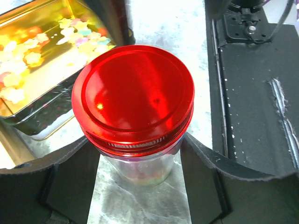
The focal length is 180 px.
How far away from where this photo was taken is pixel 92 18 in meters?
0.281

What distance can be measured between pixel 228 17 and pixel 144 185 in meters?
0.297

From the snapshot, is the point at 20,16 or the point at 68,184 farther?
the point at 20,16

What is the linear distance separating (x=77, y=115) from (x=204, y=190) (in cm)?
6.8

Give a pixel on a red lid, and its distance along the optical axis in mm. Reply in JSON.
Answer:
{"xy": [135, 93], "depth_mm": 89}

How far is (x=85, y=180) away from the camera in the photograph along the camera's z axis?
0.360ft

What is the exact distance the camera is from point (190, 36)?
296 millimetres

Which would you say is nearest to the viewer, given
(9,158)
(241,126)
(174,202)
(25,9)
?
(9,158)

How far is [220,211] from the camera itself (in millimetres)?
68

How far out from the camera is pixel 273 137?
20.4cm

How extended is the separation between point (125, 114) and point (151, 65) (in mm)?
32

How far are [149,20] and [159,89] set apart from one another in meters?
0.276

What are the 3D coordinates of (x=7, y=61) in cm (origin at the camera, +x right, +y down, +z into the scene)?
(-20.3, -7.4, 25.9)

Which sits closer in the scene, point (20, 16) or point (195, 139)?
point (195, 139)

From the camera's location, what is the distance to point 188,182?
0.394ft

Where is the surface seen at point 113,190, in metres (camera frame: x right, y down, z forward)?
(-0.036, 0.078, 0.183)

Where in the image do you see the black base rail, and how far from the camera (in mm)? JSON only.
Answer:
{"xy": [252, 117], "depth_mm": 219}

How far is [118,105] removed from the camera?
85 millimetres

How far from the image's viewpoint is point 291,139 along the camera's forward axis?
0.656ft
